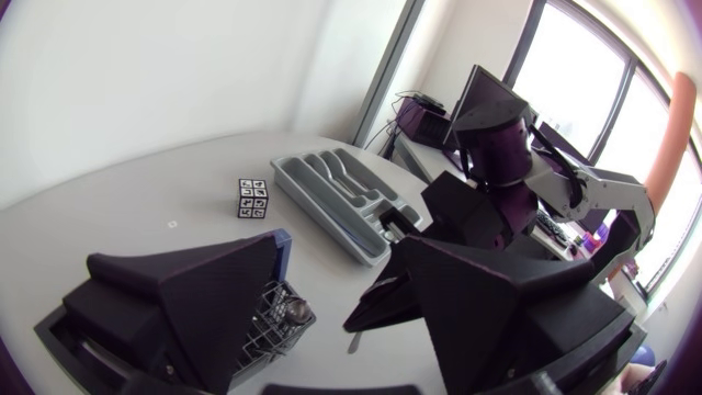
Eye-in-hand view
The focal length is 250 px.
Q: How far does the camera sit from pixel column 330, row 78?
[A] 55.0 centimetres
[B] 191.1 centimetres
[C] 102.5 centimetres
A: [C] 102.5 centimetres
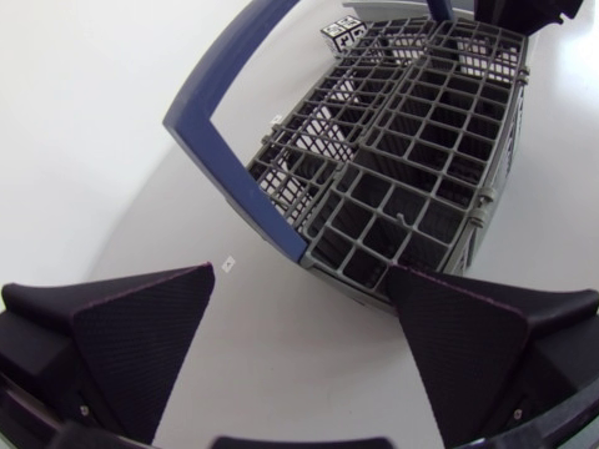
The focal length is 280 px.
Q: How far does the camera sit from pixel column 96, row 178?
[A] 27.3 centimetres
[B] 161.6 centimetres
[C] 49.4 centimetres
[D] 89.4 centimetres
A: [C] 49.4 centimetres
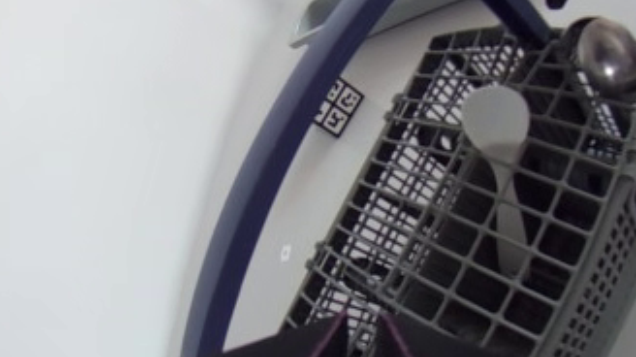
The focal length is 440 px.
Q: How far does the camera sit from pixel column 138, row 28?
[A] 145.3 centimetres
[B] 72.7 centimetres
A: [B] 72.7 centimetres
